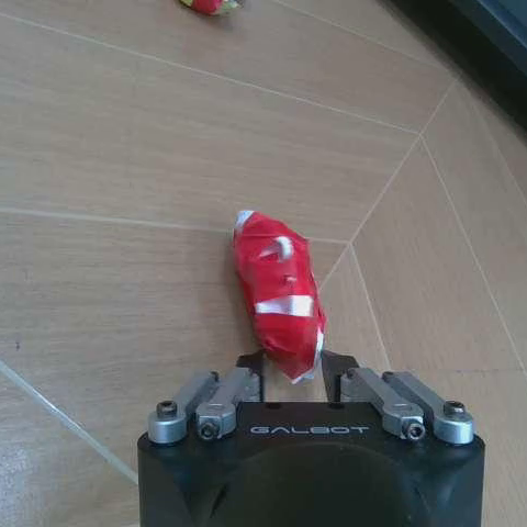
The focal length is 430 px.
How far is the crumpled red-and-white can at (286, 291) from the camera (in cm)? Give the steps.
True size: about 3.7 cm
Endpoints: (246, 301), (317, 285)
Size in the image = sqrt((317 - 246)^2 + (301 - 285)^2) = 73 px
Depth = focal length * true size / size in the image = 430 * 3.7 / 73 = 21.8 cm
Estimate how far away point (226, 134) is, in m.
0.30
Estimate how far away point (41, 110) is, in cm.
23.7
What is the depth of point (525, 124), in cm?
58.5
